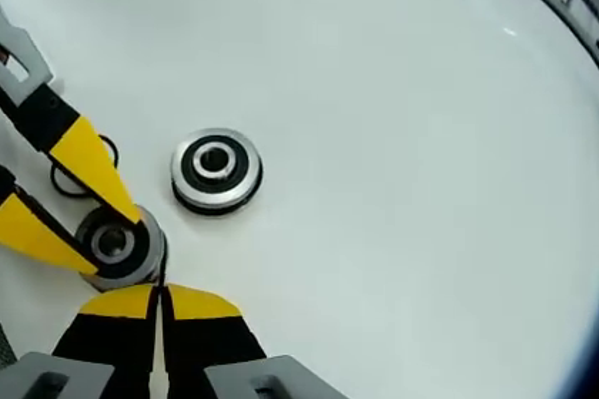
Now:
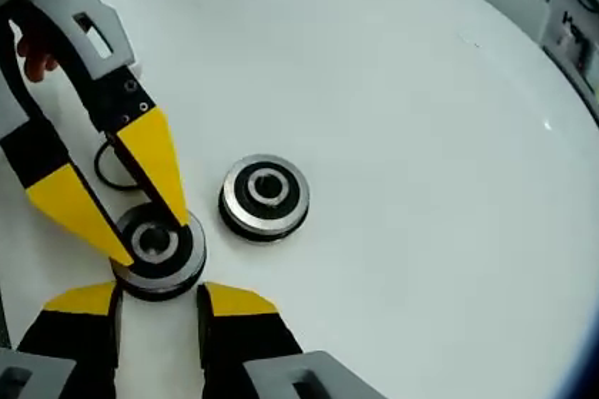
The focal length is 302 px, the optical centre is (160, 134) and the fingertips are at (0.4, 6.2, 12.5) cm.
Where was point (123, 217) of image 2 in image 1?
[81, 225]
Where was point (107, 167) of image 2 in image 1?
[61, 179]
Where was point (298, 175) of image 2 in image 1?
[244, 142]
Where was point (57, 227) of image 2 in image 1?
[21, 254]
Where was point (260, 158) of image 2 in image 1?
[202, 134]
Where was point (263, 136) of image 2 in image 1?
[204, 110]
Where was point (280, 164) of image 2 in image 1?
[223, 135]
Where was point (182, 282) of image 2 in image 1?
[148, 274]
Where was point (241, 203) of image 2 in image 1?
[191, 182]
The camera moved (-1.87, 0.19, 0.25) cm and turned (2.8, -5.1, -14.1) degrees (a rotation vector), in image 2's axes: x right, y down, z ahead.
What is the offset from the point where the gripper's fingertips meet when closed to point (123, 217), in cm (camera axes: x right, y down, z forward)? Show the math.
Match in image 1: (81, 225)
Lens distortion: too large to triangulate
Estimated depth ≈ 13.3 cm
Right of the camera ≈ -1.7 cm
Down from the camera ≈ 3.8 cm
Offset = (right, down, depth) - fingertips = (-1.7, 3.8, 13.3) - (0.4, 6.2, 12.5) = (-2.1, -2.4, 0.8) cm
Between the fingers? no
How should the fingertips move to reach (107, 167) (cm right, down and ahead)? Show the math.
Match in image 1: (61, 179)
Lens distortion: too large to triangulate
Estimated depth ≈ 17.5 cm
Right of the camera = (x - centre x) · depth / focal length = (107 - 160) · 17.5 / 302 = -3.1 cm
Down from the camera = (y - centre y) · depth / focal length = (167 - 134) · 17.5 / 302 = 1.9 cm
Offset = (right, down, depth) - fingertips = (-3.1, 1.9, 17.5) - (0.4, 6.2, 12.5) = (-3.5, -4.3, 5.0) cm
Between the fingers? no
